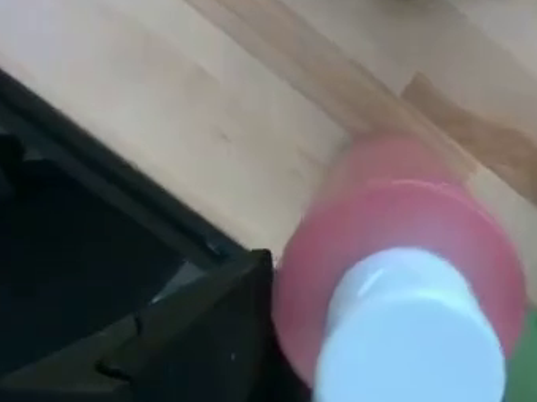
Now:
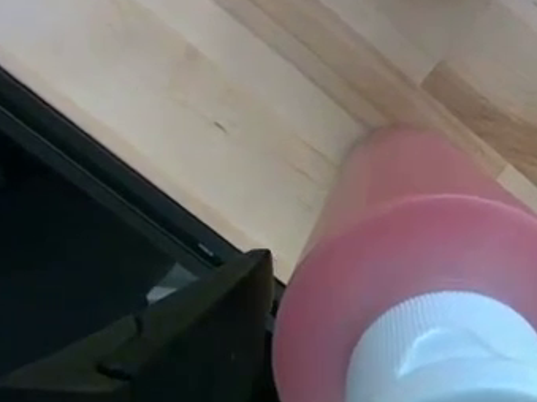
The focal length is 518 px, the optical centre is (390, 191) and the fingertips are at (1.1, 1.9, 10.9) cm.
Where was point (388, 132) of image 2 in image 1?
[371, 137]
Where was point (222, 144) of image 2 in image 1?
[226, 152]
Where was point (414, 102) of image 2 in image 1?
[394, 110]
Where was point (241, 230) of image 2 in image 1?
[246, 228]
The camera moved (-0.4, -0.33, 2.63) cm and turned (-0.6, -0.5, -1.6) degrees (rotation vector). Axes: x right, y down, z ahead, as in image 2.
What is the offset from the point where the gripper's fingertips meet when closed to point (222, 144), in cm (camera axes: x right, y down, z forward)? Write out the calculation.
Match in image 1: (226, 152)
Lens distortion: small
With the camera's turn undone = (226, 152) rotated by (0.6, 0.5, 1.6) degrees = (232, 142)
Parallax in x = 232 − 222 = 10 px
Pixels from centre = 232 − 390 = -158 px
Depth = (focal length × move right − pixels from centre × move ahead) ÷ parallax = (518 × (-0.4) − (-158) × 2.63) ÷ 10 = (-207.2 − (-415.54)) ÷ 10 = 208.34 ÷ 10 = 20.8 cm
Right of the camera = (x − centre x) × depth ÷ focal length = (222 − 390) × 20.8 ÷ 518 = -6.7 cm
Down from the camera = (y − centre y) × depth ÷ focal length = (144 − 191) × 20.8 ÷ 518 = -1.9 cm
Offset = (right, down, depth) − fingertips = (-6.7, -1.9, 20.8) − (1.1, 1.9, 10.9) = (-7.8, -3.8, 9.9) cm
Between the fingers? no
